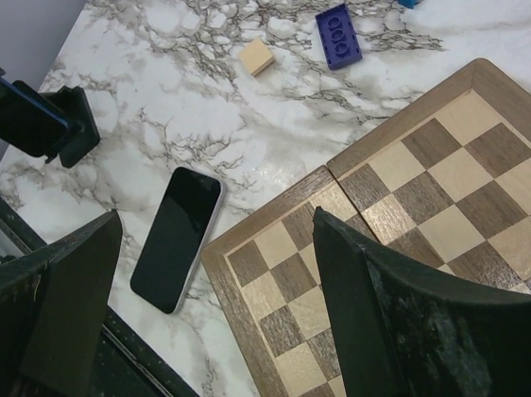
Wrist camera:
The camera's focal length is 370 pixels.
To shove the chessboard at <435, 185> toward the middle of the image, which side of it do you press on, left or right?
right
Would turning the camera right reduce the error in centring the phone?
no
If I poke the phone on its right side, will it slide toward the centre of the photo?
no
